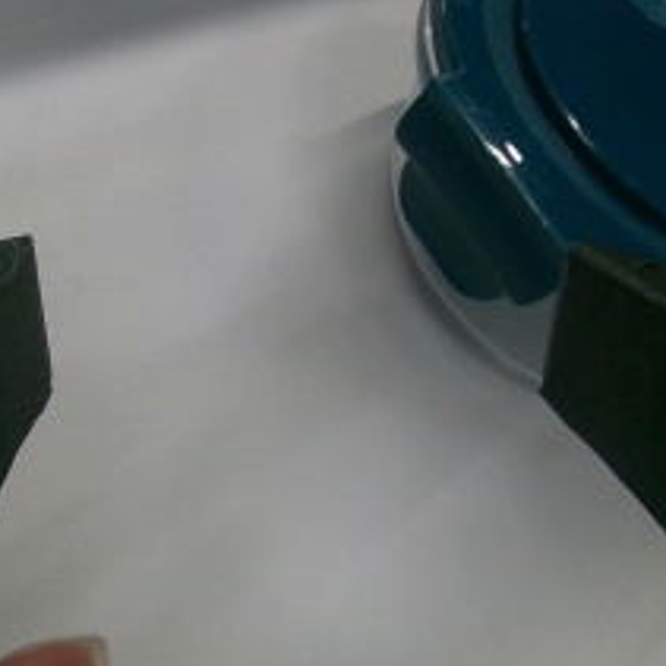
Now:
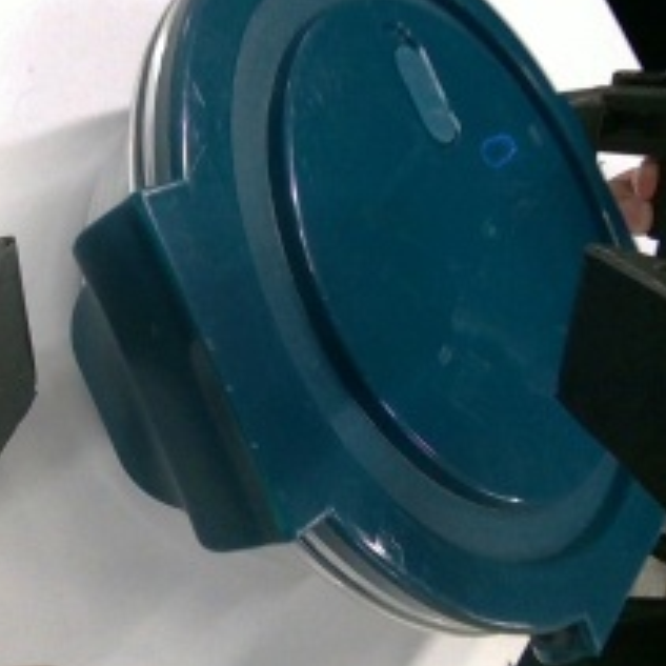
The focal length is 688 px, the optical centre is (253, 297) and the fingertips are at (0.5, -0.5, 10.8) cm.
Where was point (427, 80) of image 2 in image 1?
out of view
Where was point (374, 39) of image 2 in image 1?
out of view
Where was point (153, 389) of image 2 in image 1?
[468, 207]
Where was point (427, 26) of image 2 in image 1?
out of view
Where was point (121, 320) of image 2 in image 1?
[435, 168]
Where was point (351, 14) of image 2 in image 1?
out of view
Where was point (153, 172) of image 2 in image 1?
[438, 68]
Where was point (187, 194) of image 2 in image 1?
[465, 75]
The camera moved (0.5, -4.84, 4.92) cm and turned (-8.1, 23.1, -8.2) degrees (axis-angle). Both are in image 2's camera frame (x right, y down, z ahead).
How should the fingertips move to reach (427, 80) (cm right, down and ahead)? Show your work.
In image 1: out of view, so can't triangulate
Depth ≈ 14.4 cm
Right of the camera = (x − centre x) × depth / focal length = (427 − 253) × 14.4 / 688 = 3.6 cm
Down from the camera = (y − centre y) × depth / focal length = (80 − 297) × 14.4 / 688 = -4.5 cm
From the fingertips = (right, down, depth) − fingertips = (3.6, -4.5, 14.4) − (0.5, -0.5, 10.8) = (3.1, -4.0, 3.6) cm
Between the fingers? no
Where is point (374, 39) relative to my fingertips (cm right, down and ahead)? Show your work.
In image 1: out of view, so can't triangulate
Depth ≈ 13.7 cm
Right of the camera = (x − centre x) × depth / focal length = (374 − 253) × 13.7 / 688 = 2.4 cm
Down from the camera = (y − centre y) × depth / focal length = (39 − 297) × 13.7 / 688 = -5.1 cm
From the fingertips = (right, down, depth) − fingertips = (2.4, -5.1, 13.7) − (0.5, -0.5, 10.8) = (1.9, -4.6, 2.9) cm
Between the fingers? no
